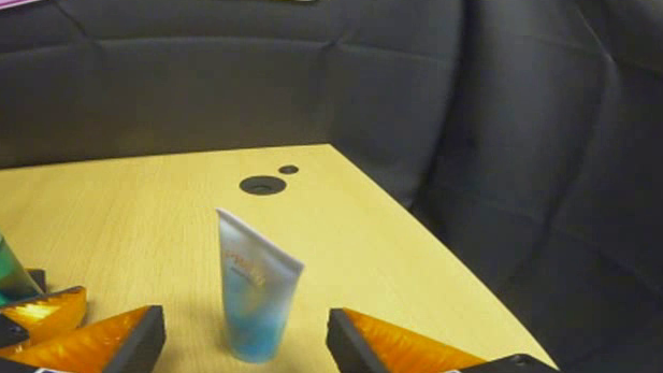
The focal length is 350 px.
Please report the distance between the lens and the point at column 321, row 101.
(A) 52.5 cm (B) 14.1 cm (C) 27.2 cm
A
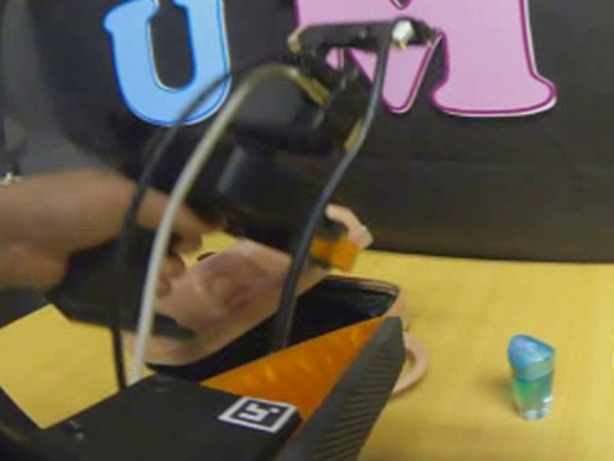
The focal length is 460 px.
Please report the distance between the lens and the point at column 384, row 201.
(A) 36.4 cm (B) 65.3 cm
B
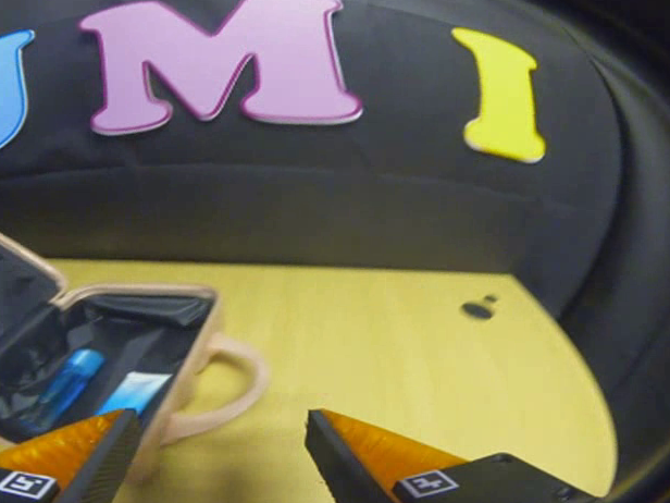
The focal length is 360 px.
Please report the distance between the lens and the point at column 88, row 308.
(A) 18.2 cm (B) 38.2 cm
B
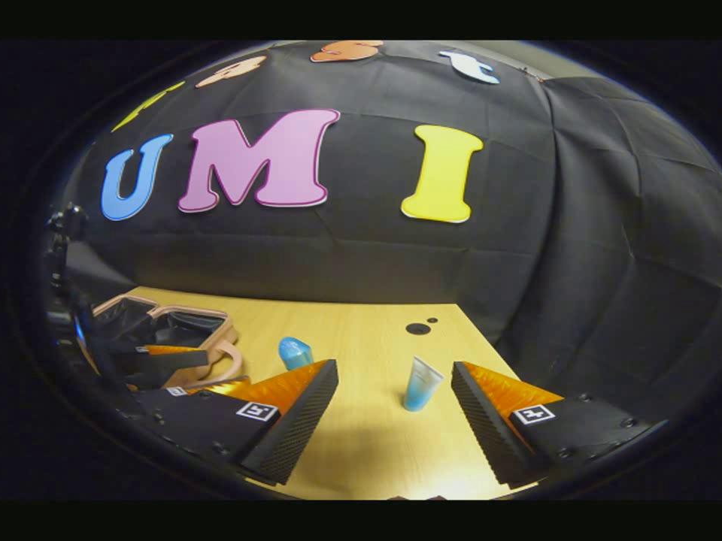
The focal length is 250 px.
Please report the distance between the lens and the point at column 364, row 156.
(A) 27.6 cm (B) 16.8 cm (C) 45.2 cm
C
